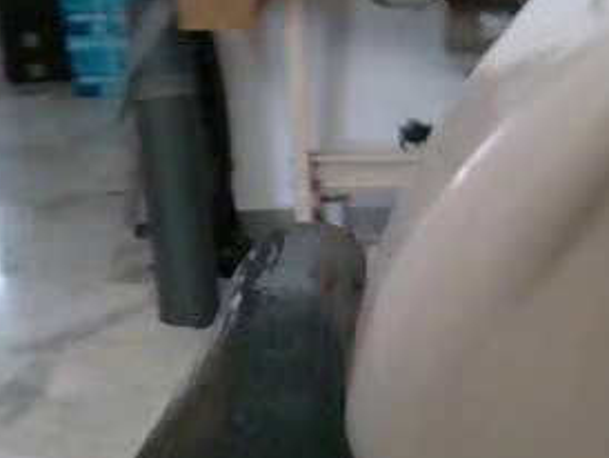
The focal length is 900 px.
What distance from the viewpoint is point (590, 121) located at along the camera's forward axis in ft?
0.230

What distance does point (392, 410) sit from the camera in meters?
0.057

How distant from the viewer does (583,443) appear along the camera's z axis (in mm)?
57

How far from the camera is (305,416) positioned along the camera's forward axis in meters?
0.061

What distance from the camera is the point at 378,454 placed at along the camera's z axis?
5.8cm

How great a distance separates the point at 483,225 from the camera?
63 mm
